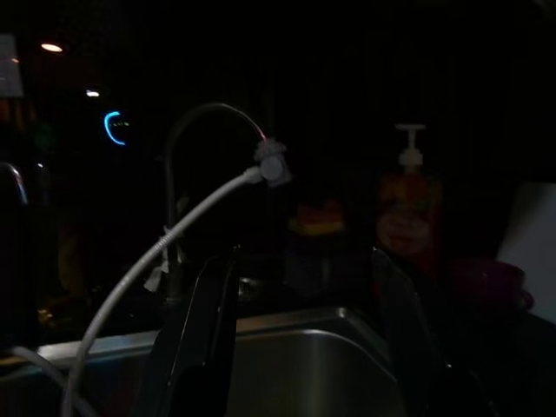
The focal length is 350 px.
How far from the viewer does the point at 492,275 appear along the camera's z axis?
1.642 ft

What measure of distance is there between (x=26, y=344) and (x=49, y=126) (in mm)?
295

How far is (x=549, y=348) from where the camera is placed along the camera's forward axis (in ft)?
1.40

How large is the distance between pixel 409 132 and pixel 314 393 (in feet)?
1.34

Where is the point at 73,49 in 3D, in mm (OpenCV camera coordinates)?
(-291, -223, 491)

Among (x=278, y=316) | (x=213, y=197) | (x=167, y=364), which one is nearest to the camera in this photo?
(x=167, y=364)

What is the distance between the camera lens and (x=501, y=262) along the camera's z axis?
52.5 cm

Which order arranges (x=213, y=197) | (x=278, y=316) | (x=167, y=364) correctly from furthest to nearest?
(x=278, y=316) → (x=213, y=197) → (x=167, y=364)

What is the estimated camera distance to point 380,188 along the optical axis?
1.759ft

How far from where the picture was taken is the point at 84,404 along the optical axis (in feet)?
1.38

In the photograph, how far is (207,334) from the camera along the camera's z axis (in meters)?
0.07

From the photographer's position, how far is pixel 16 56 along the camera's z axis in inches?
18.61

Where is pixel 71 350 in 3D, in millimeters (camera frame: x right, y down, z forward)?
(-267, 188, 448)

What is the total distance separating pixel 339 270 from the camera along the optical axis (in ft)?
1.88

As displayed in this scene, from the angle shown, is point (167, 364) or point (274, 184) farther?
point (274, 184)

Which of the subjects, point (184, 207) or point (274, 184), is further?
point (184, 207)

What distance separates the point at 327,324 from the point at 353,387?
98 millimetres

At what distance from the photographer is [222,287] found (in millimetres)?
83

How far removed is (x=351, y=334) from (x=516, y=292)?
0.23 m

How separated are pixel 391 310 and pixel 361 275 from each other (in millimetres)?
519

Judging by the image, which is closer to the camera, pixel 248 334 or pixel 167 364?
pixel 167 364

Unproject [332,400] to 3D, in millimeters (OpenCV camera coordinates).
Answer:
(78, 277, 489)

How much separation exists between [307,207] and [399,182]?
0.15 metres
